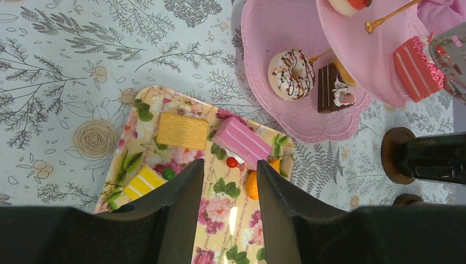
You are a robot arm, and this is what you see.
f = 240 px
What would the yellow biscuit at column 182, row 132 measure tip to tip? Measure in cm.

approximately 5.4 centimeters

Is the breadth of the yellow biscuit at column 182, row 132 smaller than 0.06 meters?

yes

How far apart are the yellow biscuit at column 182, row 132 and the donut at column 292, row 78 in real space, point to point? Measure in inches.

approximately 6.1 inches

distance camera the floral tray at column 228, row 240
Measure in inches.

approximately 11.2 inches

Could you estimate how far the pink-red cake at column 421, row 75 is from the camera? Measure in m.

approximately 0.266 meters

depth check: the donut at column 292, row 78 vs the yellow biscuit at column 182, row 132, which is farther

the donut

